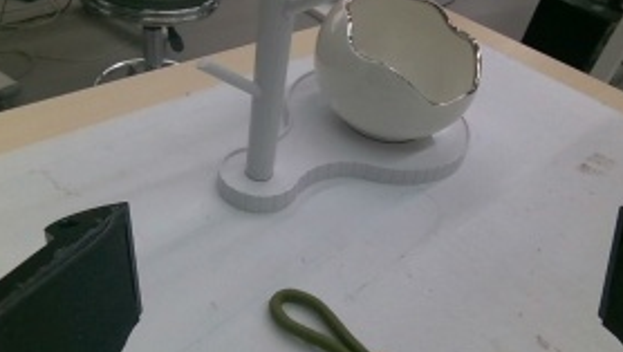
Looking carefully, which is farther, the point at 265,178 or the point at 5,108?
the point at 5,108

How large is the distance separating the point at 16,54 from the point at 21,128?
4.896ft

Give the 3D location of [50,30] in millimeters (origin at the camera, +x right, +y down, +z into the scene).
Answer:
(-944, -526, 1793)

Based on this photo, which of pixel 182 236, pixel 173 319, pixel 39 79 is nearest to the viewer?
pixel 173 319

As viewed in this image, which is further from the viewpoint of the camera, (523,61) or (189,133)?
(523,61)

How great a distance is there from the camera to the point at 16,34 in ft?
5.696

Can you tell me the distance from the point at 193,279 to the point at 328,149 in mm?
153

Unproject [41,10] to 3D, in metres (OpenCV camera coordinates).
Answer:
(-1.033, -0.634, 1.900)

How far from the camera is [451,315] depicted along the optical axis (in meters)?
0.297

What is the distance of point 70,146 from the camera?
362mm

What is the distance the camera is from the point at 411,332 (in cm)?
28.2

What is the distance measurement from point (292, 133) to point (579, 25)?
2014 millimetres

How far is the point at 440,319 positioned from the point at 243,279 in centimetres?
12.3

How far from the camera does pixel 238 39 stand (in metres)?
1.983

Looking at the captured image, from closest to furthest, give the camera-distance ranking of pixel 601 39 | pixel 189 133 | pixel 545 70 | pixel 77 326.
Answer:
pixel 77 326 → pixel 189 133 → pixel 545 70 → pixel 601 39

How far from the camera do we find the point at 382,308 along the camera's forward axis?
293 millimetres

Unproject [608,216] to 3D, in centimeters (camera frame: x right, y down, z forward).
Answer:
(24.9, 3.4, 40.0)

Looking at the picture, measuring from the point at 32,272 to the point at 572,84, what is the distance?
2.279 feet

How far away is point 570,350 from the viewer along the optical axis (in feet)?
0.948

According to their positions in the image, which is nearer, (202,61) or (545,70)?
(202,61)

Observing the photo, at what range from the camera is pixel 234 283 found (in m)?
0.291

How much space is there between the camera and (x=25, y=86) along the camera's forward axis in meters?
1.506

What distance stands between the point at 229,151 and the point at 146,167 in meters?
0.065
